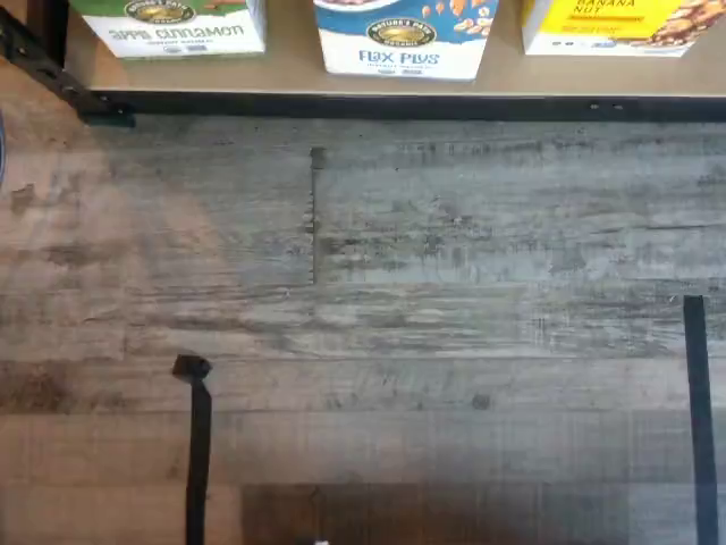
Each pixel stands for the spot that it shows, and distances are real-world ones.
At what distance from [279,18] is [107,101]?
0.17 metres

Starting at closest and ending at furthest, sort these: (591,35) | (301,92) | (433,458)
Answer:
1. (591,35)
2. (301,92)
3. (433,458)

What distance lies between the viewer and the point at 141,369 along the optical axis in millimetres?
645

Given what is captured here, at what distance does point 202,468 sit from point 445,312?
0.27 meters

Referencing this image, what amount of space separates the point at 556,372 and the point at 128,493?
411 mm

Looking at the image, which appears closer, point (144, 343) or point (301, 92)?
point (301, 92)

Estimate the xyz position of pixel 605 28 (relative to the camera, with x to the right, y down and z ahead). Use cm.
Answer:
(17.5, -19.3, 51.9)

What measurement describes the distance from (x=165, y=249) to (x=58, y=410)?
0.590 feet

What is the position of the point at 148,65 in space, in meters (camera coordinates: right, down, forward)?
(-0.189, -0.185, 0.580)

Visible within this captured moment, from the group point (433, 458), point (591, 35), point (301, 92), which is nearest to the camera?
point (591, 35)

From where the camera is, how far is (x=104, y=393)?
2.116ft

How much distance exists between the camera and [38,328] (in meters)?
0.65

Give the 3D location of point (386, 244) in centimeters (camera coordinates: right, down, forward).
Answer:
(1.3, -3.8, 64.4)

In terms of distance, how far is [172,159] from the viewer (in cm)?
65.7

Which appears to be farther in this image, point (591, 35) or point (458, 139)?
point (458, 139)

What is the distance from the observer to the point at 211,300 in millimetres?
646

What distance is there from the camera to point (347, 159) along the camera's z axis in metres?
0.65

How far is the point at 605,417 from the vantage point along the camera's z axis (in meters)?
0.63

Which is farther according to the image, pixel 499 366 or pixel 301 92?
pixel 499 366

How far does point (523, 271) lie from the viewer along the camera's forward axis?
0.64m

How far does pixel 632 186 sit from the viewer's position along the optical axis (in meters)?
0.64

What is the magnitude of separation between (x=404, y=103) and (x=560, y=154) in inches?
6.26

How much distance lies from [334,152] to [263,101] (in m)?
0.08
